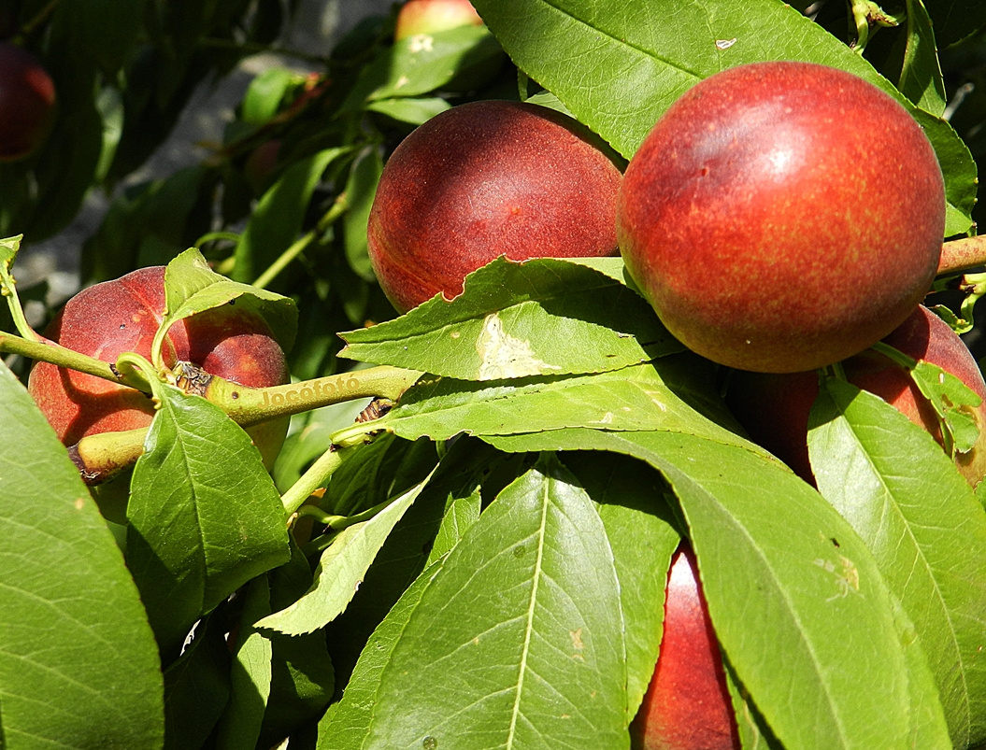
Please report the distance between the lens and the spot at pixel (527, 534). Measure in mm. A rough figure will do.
290

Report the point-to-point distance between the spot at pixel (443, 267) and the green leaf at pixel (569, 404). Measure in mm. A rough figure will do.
49

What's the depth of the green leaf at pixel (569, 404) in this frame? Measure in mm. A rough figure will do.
295

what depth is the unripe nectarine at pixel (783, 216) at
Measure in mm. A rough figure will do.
273

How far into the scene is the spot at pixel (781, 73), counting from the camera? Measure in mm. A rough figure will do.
285

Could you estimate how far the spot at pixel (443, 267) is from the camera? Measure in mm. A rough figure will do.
324

